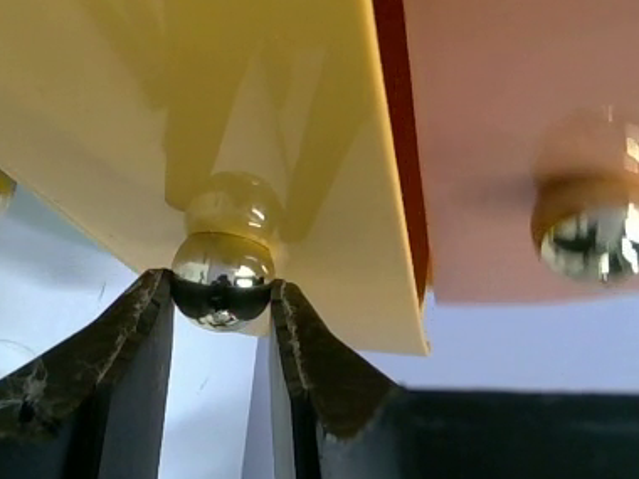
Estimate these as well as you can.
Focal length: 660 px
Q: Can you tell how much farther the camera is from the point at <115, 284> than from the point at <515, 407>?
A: 32.0 cm
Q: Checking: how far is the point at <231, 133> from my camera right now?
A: 10.4 cm
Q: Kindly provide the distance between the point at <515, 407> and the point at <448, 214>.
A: 13.1 cm
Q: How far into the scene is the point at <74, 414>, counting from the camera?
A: 7.0 cm
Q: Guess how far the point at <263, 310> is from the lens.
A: 14.0 cm
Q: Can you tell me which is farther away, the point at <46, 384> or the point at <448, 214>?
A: The point at <448, 214>
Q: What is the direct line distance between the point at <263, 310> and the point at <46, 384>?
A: 6.3 cm
